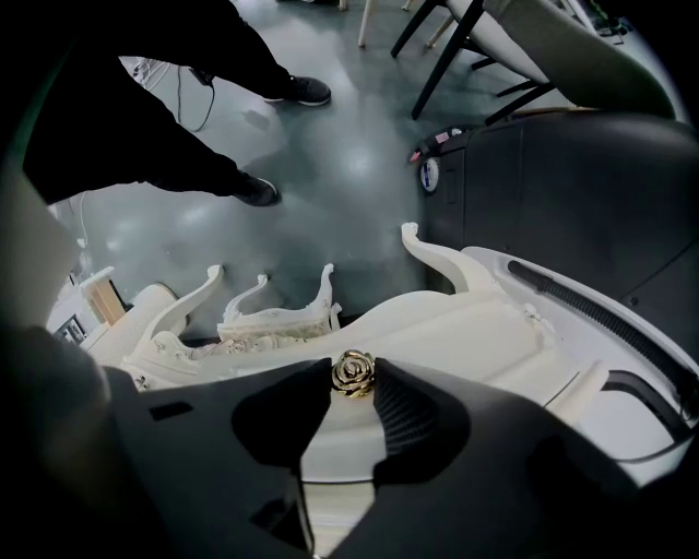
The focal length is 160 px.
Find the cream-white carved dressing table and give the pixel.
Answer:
[470, 329]

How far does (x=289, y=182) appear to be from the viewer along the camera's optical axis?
23.45 inches

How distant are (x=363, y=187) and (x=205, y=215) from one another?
745 mm

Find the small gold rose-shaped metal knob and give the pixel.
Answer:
[352,370]

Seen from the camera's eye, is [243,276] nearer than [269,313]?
No

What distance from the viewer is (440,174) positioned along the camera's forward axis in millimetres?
496

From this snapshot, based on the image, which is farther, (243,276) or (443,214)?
(243,276)

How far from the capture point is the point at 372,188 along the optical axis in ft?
2.103

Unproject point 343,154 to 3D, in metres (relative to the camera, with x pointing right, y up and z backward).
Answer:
(-0.041, 0.501, -0.568)

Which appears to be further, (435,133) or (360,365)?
(435,133)

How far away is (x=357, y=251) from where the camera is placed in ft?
2.498

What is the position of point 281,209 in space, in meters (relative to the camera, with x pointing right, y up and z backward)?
(-0.308, 0.299, -0.639)

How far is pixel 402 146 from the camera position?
568 millimetres

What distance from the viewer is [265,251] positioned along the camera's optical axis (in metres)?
0.712

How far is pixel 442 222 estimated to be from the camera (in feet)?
1.862

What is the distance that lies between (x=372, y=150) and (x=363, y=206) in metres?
0.243

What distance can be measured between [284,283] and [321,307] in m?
0.418

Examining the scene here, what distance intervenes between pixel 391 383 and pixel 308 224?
704mm

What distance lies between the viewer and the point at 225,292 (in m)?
0.776
